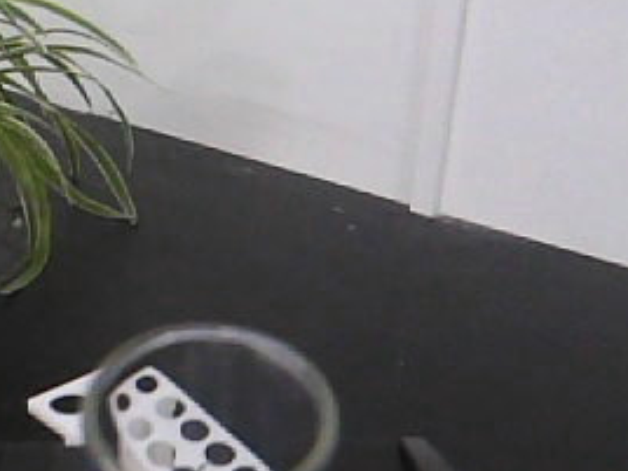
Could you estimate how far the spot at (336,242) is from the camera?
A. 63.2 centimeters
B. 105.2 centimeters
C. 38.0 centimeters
B

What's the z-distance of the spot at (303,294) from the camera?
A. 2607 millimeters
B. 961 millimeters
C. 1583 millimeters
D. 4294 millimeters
B

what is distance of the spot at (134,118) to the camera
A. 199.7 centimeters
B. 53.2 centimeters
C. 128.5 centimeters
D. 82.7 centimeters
C

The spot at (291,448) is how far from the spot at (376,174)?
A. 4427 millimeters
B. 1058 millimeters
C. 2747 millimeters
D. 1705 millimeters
B

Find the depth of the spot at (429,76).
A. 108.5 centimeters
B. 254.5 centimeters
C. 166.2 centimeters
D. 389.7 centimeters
A

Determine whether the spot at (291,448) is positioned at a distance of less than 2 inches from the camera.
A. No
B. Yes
A

